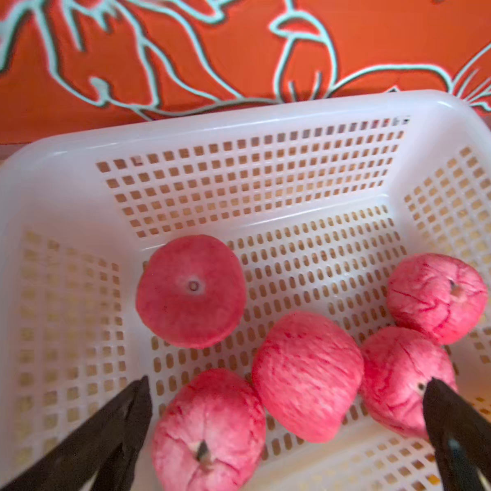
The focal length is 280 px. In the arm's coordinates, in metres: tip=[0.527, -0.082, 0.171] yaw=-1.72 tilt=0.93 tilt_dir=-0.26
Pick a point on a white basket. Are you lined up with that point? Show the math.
White basket: pixel (336, 186)
Spot straight below the gripper: (268, 388)
Gap right in the picture ≈ 0.066 m
Gap up in the picture ≈ 0.168 m
Picture right, in the arm's axes = (cos(yaw), sin(yaw)) = (cos(-1.72), sin(-1.72)) = (-0.149, -0.989)
Picture up, in the arm's axes = (-sin(yaw), cos(yaw)) = (0.989, -0.149)
Move = gap right × picture right + gap up × picture up = 0.066 × (-0.149, -0.989) + 0.168 × (0.989, -0.149) = (0.156, -0.090) m
New position = tip + move = (0.527, -0.082) + (0.156, -0.090) = (0.683, -0.172) m
Distance to move = √(0.156² + (-0.090)²) = 0.180 m
Lined up (within 0.02 m)? 0.180 ≥ 0.02, so no
